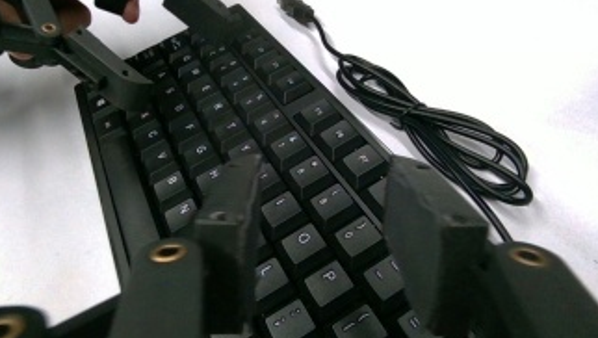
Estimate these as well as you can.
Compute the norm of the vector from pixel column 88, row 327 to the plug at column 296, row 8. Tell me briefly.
Around 10.4 in.
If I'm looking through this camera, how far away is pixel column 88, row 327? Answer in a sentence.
That's 2.5 in.
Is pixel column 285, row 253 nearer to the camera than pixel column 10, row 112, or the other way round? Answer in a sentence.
That's pixel column 285, row 253.
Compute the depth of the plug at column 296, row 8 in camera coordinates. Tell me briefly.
Approximately 11.2 in.
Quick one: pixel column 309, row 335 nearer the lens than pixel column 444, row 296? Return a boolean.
False
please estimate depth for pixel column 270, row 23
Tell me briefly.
Roughly 11.7 in.
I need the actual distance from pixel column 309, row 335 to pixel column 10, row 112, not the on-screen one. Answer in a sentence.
I get 11.0 in.
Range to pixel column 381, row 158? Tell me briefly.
About 6.9 in.
